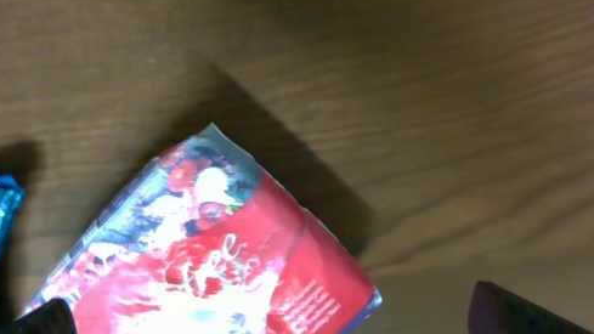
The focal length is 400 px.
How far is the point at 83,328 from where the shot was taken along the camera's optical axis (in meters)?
0.158

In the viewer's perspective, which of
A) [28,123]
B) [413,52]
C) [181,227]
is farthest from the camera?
[413,52]

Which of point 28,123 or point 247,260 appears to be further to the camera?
point 28,123

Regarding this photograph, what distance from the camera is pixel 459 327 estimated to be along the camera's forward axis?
0.838 ft

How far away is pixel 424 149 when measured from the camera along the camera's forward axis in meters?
0.242

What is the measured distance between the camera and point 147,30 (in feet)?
0.687

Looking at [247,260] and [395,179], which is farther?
[395,179]

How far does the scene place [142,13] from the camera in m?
0.208

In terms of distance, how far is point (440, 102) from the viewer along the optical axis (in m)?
0.242

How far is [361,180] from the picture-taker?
0.237m

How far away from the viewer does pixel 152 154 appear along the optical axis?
0.703 feet

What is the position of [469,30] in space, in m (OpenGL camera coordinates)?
(0.100, 0.079, -0.241)

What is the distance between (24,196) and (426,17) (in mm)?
249

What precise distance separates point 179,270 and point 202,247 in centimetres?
1.4

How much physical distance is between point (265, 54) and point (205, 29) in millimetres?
35

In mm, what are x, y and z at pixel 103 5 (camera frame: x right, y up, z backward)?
(-103, 87, -205)

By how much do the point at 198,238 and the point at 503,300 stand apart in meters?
0.110

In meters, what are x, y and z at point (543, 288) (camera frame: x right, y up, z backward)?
(0.158, -0.078, -0.264)

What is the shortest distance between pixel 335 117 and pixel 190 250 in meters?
0.117

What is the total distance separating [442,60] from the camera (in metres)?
0.240

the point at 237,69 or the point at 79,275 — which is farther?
the point at 237,69

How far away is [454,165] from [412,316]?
0.097 meters

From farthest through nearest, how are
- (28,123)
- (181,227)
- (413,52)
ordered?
(413,52), (28,123), (181,227)
